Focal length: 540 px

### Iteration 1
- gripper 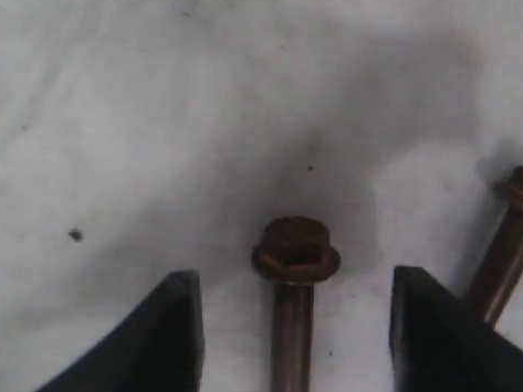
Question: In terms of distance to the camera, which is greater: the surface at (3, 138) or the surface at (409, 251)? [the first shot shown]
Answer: the surface at (409, 251)


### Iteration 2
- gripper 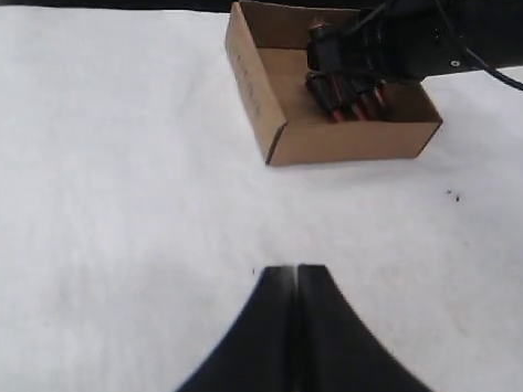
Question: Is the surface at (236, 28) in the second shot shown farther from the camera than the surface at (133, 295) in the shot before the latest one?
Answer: yes

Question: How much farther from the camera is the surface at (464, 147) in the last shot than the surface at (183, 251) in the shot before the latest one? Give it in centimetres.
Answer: 38.5 cm

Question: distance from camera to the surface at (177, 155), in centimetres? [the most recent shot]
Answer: 42.6 cm

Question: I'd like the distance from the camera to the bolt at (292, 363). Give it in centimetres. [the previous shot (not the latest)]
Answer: 13.1 cm

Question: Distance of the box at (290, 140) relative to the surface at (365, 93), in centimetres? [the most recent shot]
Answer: 12.0 cm

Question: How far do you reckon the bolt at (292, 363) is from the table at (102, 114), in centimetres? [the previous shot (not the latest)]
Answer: 7.1 cm

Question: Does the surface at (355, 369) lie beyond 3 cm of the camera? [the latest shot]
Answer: yes

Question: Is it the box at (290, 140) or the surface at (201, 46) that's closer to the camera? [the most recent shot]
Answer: the box at (290, 140)

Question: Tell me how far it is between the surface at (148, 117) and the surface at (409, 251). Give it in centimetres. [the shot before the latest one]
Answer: 7.2 cm

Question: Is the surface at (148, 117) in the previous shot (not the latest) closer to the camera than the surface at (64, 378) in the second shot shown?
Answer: yes

